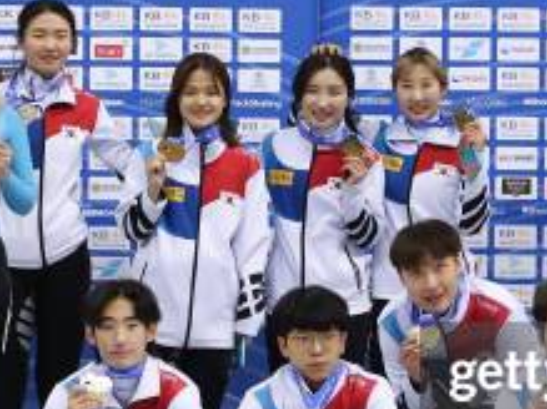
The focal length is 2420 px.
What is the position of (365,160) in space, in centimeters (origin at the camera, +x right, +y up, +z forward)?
(29, 14, 771)

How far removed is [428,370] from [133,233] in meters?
1.10

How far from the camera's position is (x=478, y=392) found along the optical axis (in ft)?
23.8

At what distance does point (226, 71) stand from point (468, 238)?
1.01 meters

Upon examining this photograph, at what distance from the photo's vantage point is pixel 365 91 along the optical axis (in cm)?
834

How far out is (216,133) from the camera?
25.5 feet

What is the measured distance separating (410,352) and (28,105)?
61.8 inches

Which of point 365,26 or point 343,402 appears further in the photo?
point 365,26

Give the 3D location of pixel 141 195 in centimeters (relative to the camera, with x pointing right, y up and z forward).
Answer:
(-42, 3, 774)

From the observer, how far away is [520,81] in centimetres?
840

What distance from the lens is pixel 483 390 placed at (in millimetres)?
7223

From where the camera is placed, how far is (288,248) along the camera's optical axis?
7901mm

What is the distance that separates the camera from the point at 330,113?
7.78m

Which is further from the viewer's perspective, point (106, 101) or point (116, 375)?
point (106, 101)

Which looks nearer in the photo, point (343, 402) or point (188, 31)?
point (343, 402)

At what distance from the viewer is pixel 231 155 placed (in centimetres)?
775

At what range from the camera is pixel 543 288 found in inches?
291

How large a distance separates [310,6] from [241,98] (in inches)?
15.8

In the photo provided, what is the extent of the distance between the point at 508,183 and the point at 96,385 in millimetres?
2065

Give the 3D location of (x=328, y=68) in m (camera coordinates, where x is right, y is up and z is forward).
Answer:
(0.18, 0.44, 7.75)

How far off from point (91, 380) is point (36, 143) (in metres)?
1.23
